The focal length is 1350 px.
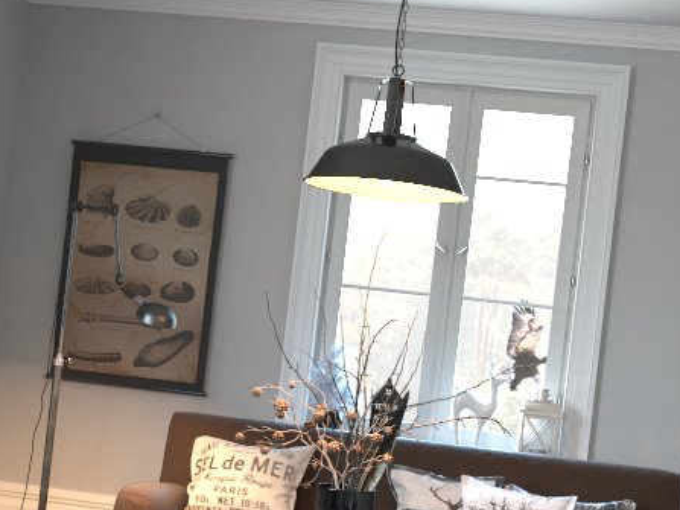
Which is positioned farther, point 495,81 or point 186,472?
point 495,81

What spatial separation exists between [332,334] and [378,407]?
1.31ft

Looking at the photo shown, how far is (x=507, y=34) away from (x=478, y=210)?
0.81 metres

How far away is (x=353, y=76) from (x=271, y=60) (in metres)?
0.39

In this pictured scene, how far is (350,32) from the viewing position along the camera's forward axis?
6328 millimetres

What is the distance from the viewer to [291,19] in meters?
6.37

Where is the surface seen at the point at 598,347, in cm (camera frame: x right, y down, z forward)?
(115, 41, 595)

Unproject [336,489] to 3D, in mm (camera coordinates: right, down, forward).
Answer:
(-9, 696, 3975)

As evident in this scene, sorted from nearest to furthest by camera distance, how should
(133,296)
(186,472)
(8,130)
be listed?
(133,296) < (186,472) < (8,130)

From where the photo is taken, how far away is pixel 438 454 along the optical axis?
5.49m

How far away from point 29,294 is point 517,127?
245 centimetres

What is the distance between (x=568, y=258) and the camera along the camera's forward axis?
6.09 metres

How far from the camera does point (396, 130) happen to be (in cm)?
418

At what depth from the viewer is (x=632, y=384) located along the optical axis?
5.95 metres

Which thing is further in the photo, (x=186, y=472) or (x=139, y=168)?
(x=139, y=168)

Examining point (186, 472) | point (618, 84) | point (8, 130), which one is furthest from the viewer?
point (8, 130)

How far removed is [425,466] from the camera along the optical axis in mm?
5476

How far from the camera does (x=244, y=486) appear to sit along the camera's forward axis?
5360mm

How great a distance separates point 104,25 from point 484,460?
2.81m

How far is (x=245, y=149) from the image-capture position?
20.9 ft

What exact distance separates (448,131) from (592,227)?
0.80 meters

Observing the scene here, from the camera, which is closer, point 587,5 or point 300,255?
point 587,5

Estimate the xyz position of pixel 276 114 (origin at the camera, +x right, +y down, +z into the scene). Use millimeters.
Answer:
(-296, -649, 6362)
